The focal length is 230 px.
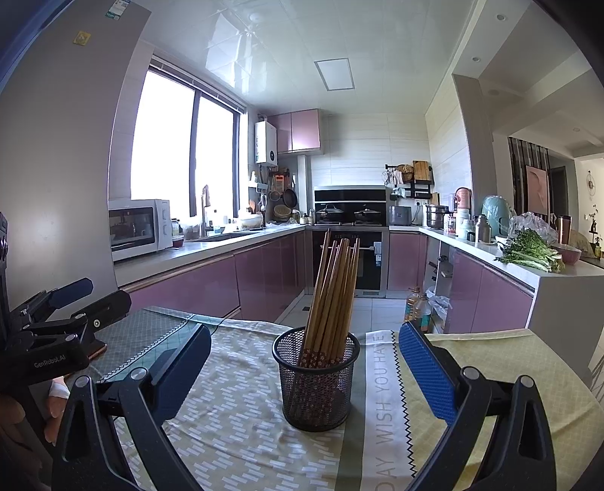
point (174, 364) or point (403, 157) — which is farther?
point (403, 157)

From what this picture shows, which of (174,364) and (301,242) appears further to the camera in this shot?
(301,242)

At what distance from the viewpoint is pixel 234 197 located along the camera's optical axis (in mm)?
2484

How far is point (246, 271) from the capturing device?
137.8 cm

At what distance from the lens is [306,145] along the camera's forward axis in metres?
2.67

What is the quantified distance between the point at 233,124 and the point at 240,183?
719mm

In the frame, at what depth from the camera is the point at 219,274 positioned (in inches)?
43.86

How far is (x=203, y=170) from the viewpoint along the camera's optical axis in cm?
194.4

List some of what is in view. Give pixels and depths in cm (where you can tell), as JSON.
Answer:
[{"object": "brown wooden chopsticks", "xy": [334, 287], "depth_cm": 26.5}, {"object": "black mesh cup", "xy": [316, 381]}]

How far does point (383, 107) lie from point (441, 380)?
10.067 feet

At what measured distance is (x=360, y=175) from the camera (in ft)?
9.16

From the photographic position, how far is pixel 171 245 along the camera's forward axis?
3.353ft

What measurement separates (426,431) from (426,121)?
3.24 meters

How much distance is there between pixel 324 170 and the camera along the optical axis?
114.73 inches

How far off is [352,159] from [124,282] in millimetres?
2799

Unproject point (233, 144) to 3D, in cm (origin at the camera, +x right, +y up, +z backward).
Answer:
(-77.8, 115.9, -238.3)

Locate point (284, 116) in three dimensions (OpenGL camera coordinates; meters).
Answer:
(-0.228, 1.677, -2.681)

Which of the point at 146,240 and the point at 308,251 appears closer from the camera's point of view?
the point at 146,240
